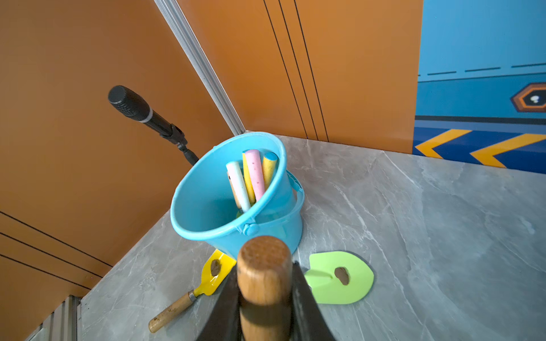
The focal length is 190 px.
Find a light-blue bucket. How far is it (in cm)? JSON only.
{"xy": [203, 207], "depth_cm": 37.2}
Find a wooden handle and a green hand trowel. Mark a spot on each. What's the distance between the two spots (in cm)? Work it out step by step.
Wooden handle: at (264, 259), depth ~ 6.8 cm
Green hand trowel: at (338, 276), depth ~ 30.6 cm
Difference across the image ~ 17.6 cm
Depth difference = 30.6 - 6.8 = 23.8 cm
Distance = sqrt(difference across the image**2 + depth difference**2) = sqrt(17.6**2 + 23.8**2) = 29.6 cm
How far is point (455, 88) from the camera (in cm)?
30.7
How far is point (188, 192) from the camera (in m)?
0.355
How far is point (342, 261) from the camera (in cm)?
31.9
